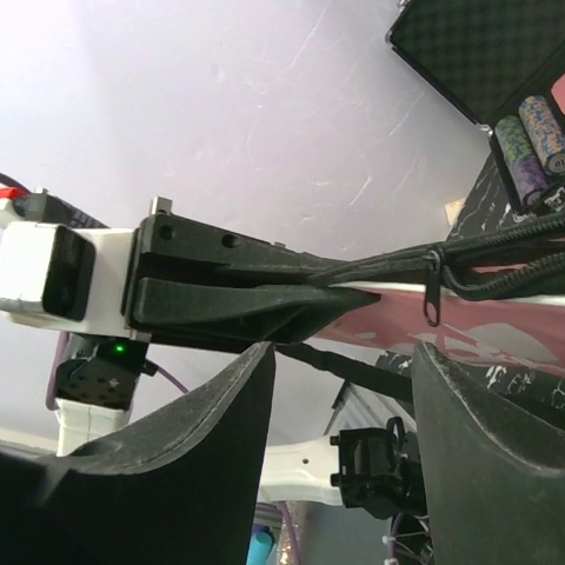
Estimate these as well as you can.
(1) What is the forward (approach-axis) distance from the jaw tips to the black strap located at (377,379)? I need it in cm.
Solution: 11.6
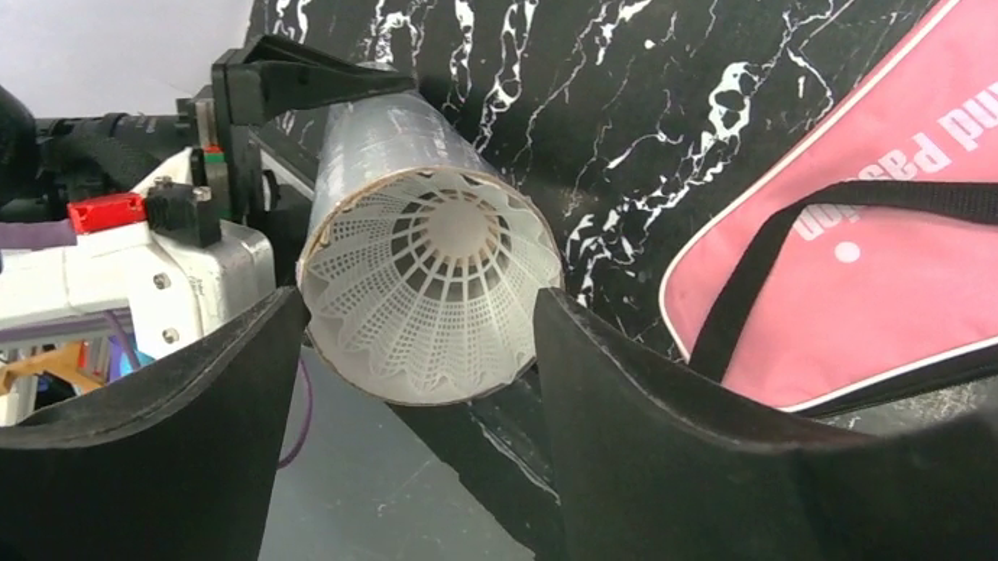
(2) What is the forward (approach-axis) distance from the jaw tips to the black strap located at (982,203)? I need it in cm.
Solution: 9.7
